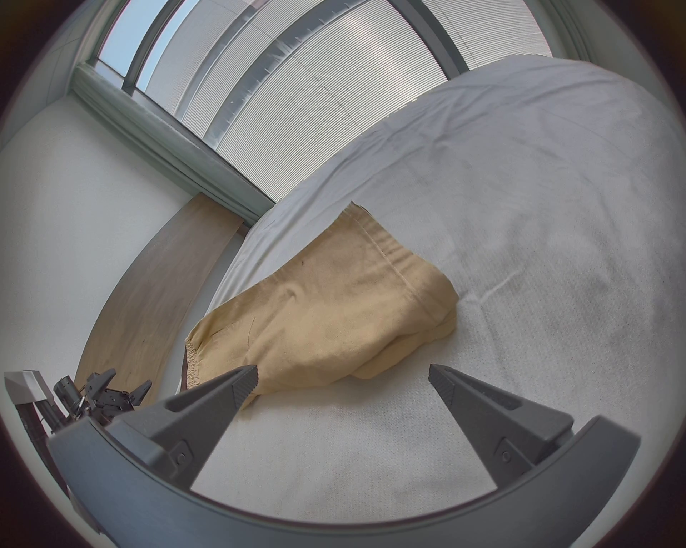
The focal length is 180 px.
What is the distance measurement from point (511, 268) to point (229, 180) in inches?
53.34

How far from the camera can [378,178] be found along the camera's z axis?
0.330 m

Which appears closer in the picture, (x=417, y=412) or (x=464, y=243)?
(x=417, y=412)

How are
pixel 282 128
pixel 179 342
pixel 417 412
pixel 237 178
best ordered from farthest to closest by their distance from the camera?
pixel 237 178, pixel 282 128, pixel 179 342, pixel 417 412

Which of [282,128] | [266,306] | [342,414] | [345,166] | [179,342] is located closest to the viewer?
[342,414]

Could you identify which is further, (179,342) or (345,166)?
(179,342)

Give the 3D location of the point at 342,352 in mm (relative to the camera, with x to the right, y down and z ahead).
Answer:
(1, 55, 125)

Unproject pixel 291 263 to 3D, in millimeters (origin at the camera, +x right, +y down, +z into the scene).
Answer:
(-90, -20, 326)

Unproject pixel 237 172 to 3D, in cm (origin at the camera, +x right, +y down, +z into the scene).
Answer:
(-70.8, -68.5, 105.1)

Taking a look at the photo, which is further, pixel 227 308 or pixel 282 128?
pixel 282 128

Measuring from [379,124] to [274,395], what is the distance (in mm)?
966

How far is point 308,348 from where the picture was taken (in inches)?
5.78

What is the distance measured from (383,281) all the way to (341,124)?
107.6 centimetres

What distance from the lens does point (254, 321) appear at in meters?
0.294

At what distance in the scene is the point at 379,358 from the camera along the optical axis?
0.409ft

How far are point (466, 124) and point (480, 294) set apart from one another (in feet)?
1.103

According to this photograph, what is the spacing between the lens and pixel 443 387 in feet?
0.238

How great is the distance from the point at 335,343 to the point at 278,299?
0.193m

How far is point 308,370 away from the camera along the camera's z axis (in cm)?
14.0

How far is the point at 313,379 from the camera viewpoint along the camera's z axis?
14.4cm

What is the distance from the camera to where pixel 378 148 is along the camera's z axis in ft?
1.463

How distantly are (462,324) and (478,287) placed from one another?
30 millimetres

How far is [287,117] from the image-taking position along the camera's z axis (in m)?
0.819
